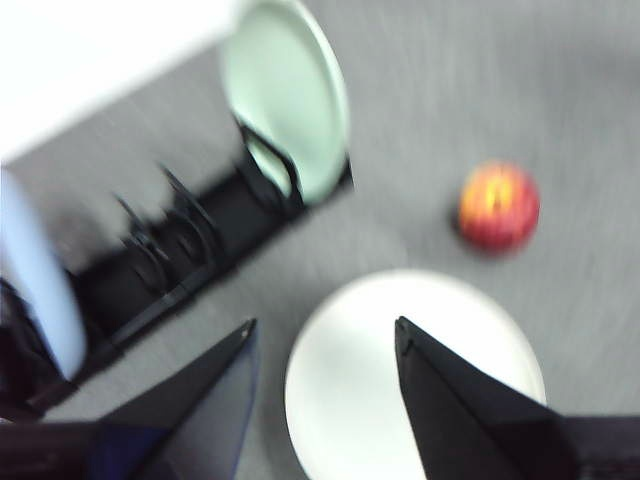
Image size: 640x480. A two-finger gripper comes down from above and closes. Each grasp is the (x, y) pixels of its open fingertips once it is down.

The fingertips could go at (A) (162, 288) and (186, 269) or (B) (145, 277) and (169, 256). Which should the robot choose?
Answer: B

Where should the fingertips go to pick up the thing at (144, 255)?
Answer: [[139, 270], [167, 250]]

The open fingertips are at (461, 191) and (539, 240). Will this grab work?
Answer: Yes

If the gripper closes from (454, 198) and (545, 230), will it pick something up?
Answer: Yes

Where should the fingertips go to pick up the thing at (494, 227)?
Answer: [[450, 205], [547, 225]]

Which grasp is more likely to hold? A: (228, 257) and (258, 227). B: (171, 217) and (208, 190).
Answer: B

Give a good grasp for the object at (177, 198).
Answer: [[180, 223], [215, 201]]

